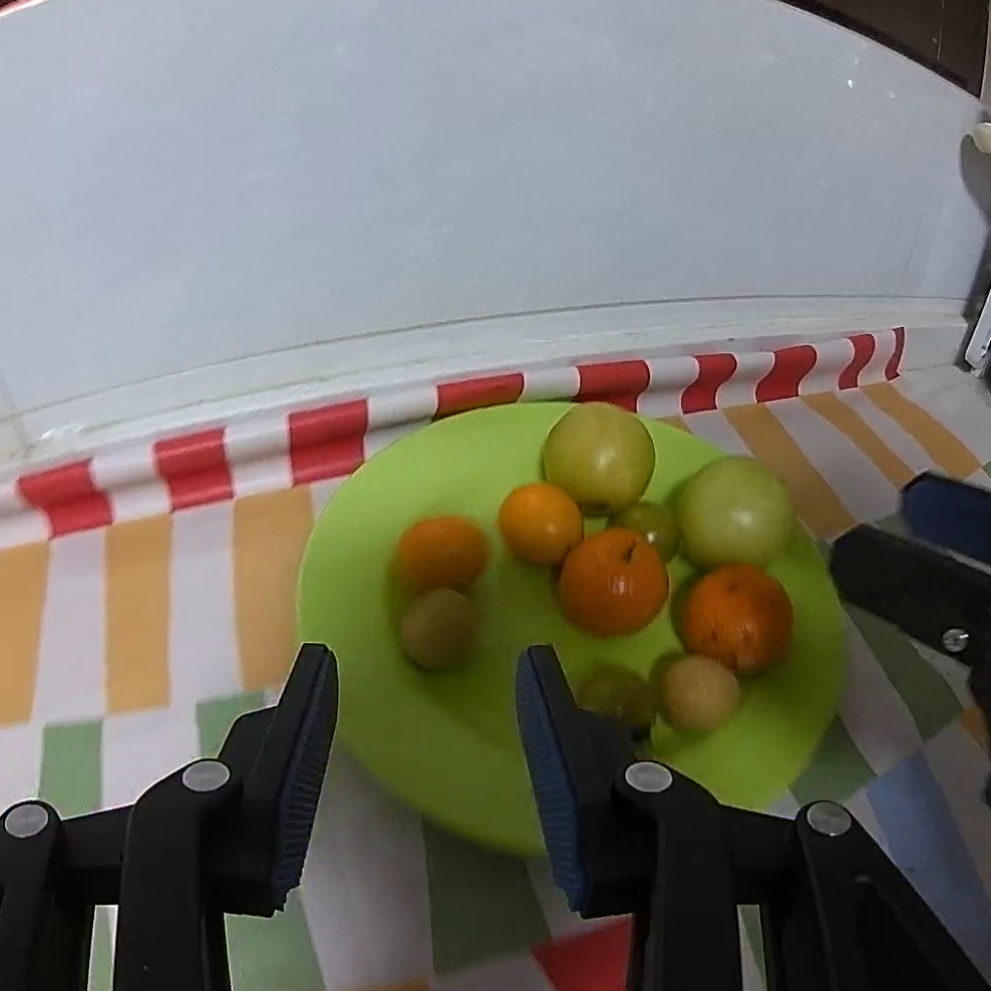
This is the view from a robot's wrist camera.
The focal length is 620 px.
**Question:** Depth to the striped cloth seen at column 112, row 628, please. Give it in centimeters. Just the number.
**Answer:** 23.5

**Question:** gripper aperture needed for the brown fruit seen at column 439, row 628? Give it in centimeters. Just the number.
**Answer:** 2.7

**Question:** Nearer to camera: the green plate seen at column 352, row 506, or the brown fruit seen at column 439, row 628?
**Answer:** brown fruit

**Question:** Based on this photo, what's the distance between the brown fruit seen at column 439, row 628 and the striped cloth seen at column 112, row 628? Give it in centimeters. Just the number.
**Answer:** 14.1

